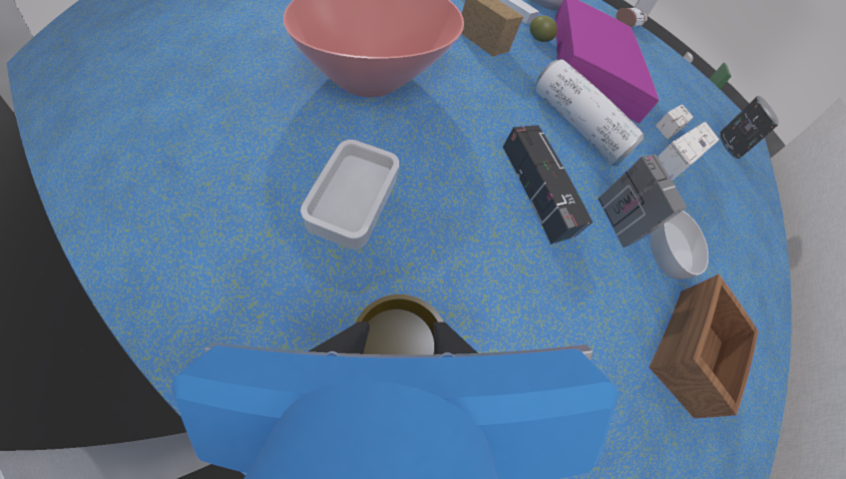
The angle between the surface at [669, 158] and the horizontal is 90°.
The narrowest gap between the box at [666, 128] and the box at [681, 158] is 1.6 centimetres.
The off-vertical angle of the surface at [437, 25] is 28°.
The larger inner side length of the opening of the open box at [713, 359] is 8.6 centimetres.
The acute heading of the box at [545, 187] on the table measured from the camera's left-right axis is 72°.
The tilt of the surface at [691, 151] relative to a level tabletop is 0°.
